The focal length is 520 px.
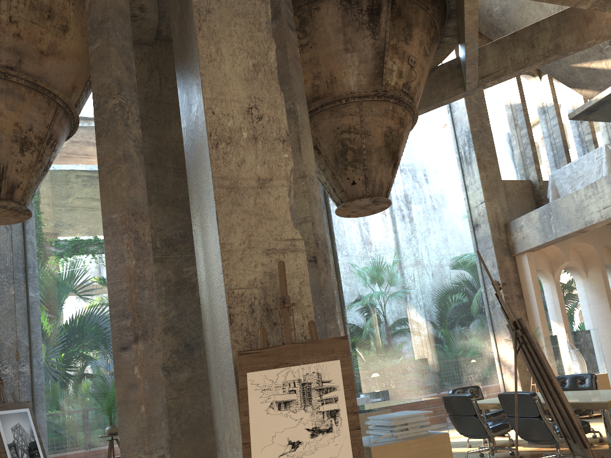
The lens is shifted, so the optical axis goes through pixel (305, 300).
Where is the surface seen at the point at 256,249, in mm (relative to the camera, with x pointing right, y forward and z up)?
(-349, 3715, 356)

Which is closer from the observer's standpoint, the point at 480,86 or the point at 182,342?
the point at 182,342

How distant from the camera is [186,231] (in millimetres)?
7188

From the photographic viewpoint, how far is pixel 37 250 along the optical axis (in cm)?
3886

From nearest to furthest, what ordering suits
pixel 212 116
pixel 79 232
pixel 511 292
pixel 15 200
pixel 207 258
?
1. pixel 212 116
2. pixel 207 258
3. pixel 15 200
4. pixel 511 292
5. pixel 79 232

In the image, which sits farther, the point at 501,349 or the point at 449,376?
the point at 449,376

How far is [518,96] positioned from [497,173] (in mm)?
2090

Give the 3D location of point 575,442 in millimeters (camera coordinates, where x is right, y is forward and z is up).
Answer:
(1918, 3726, -1016)

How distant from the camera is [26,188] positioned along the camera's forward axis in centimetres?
596

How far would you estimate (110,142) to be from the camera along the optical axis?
16.5ft

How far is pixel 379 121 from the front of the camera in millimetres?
7040

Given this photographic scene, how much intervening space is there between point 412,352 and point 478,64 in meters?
44.4

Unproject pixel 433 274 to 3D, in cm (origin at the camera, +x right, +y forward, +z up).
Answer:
(1304, 5343, 263)

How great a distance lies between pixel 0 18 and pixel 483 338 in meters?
48.9

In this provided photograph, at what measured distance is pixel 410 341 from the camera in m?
51.2

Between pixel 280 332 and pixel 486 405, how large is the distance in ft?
15.3

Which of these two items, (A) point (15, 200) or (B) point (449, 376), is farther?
(B) point (449, 376)

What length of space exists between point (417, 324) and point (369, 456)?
158ft

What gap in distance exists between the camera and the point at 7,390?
7939 mm

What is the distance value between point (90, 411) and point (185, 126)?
111 feet

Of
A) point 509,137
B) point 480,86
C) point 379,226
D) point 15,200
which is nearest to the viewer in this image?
point 15,200

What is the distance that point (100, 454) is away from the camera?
33.6m

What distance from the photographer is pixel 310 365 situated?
3.17 m
